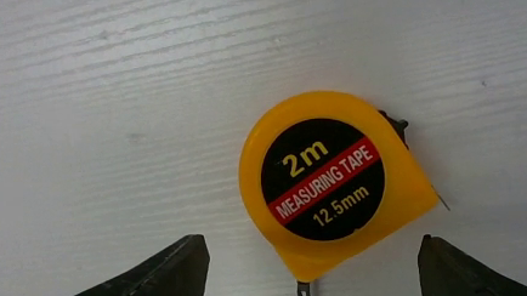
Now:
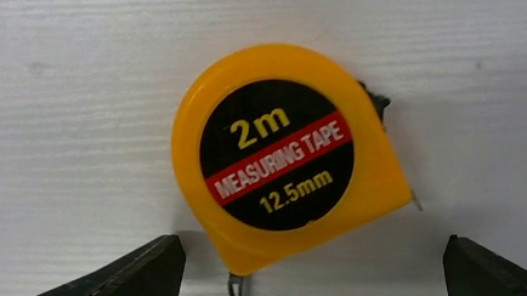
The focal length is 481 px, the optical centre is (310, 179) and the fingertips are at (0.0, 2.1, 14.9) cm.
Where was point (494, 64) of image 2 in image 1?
[497, 80]
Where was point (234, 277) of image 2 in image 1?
[301, 284]
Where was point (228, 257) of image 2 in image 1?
[294, 268]
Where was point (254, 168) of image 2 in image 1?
[305, 191]
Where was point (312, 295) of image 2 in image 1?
out of view
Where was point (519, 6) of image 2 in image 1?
[509, 29]
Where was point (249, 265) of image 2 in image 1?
[311, 272]
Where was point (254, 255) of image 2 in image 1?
[314, 263]
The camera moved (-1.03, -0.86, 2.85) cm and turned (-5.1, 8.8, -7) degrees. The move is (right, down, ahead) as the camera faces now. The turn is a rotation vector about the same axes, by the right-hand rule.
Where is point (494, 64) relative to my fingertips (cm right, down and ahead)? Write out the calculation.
Same point in image 1: (497, 80)
Lens distortion: small
Without the rotation = (497, 80) rotated by (5.1, -8.8, 7) degrees = (432, 59)
Disparity in x = 432 - 494 = -62 px
Pixels from centre = 432 - 310 = 122 px
Depth = (focal length * move right - pixels from centre * move ahead) / disparity = (481 * (-1.03) - 122 * 2.85) / (-62) = (-495.43 - 347.7) / (-62) = -843.13 / (-62) = 13.6 cm
Right of the camera = (x - centre x) * depth / focal length = (494 - 310) * 13.6 / 481 = 5.2 cm
Down from the camera = (y - centre y) * depth / focal length = (64 - 179) * 13.6 / 481 = -3.3 cm
Offset = (right, down, depth) - fingertips = (5.2, -3.3, 13.6) - (0.0, 2.1, 14.9) = (5.2, -5.4, -1.3) cm
Between the fingers? no
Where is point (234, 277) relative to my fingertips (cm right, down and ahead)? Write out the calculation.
Same point in image 1: (301, 284)
Lens distortion: small
Without the rotation = (301, 284) rotated by (5.1, -8.8, 7) degrees = (217, 235)
Disparity in y = 235 - 277 = -42 px
Pixels from centre = 235 - 179 = 56 px
Depth = (focal length * move down - pixels from centre * move ahead) / disparity = (481 * (-0.86) - 56 * 2.85) / (-42) = (-413.66 - 159.6) / (-42) = -573.26 / (-42) = 13.6 cm
Right of the camera = (x - centre x) * depth / focal length = (234 - 310) * 13.6 / 481 = -2.1 cm
Down from the camera = (y - centre y) * depth / focal length = (277 - 179) * 13.6 / 481 = 2.8 cm
Offset = (right, down, depth) - fingertips = (-2.1, 2.8, 13.6) - (0.0, 2.1, 14.9) = (-2.1, 0.7, -1.3) cm
Between the fingers? maybe
